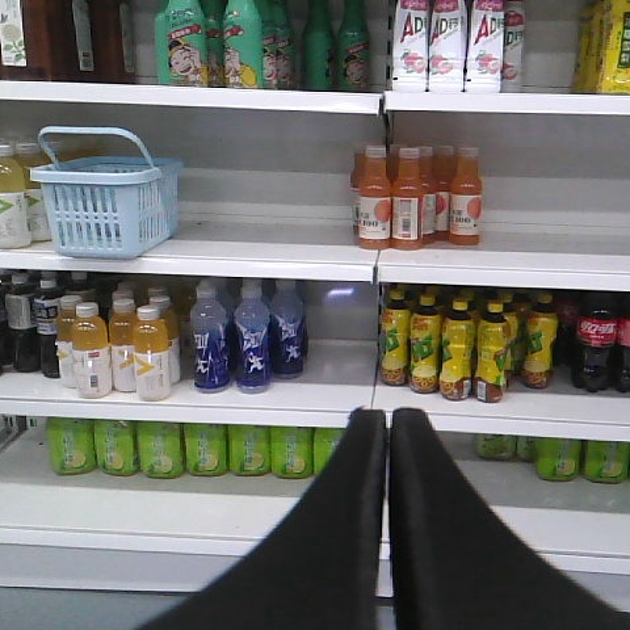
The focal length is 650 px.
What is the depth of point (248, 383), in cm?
130.9
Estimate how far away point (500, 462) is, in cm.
153.4
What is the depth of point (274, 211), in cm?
148.7
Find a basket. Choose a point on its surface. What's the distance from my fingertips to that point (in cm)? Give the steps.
Where the fingertips would meet: at (386, 457), depth ~ 12.0 cm
Basket: at (105, 193), depth ~ 110.1 cm
Ahead = object depth - fingertip depth = 110.1 - 12.0 = 98.1 cm
Right of the fingertips ~ -47.1 cm
Down from the fingertips ~ -20.3 cm
Distance = sqrt(ahead**2 + right**2 + down**2) = sqrt(98.1**2 + (-47.1)**2 + (-20.3)**2) = 110.7 cm
